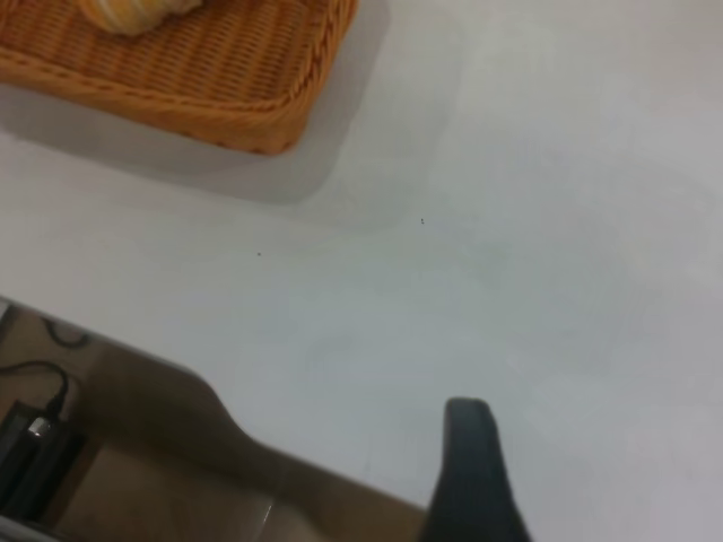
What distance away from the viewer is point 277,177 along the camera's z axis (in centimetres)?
46.9

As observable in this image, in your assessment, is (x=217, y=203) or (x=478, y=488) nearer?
(x=478, y=488)

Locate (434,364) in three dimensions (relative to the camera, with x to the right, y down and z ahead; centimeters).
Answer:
(4.9, 5.4, 42.4)

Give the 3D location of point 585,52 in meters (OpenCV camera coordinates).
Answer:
(0.170, -0.166, 0.513)

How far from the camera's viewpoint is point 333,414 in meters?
0.411

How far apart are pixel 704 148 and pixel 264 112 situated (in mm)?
313

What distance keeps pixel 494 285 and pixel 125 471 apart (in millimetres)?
974

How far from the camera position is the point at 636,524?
393 millimetres

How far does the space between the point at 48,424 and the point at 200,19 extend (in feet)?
3.026

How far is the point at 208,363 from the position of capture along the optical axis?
1.380 ft

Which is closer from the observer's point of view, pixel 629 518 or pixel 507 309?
pixel 629 518

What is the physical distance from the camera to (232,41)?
491 millimetres

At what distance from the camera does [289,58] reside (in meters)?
0.488

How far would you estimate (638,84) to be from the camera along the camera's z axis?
19.82 inches

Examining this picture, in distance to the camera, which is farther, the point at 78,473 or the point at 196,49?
the point at 78,473

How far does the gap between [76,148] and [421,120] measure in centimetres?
23.9

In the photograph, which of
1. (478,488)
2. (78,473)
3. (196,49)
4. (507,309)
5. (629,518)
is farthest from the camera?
(78,473)

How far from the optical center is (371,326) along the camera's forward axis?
0.431 metres

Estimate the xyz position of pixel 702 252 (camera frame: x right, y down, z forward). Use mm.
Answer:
(228, -16, 456)

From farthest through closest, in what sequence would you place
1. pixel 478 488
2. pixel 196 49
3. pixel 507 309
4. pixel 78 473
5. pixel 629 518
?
pixel 78 473
pixel 196 49
pixel 507 309
pixel 629 518
pixel 478 488

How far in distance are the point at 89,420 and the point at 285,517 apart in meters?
0.393

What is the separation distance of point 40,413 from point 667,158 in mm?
1103

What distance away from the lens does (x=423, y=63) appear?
1.662 feet
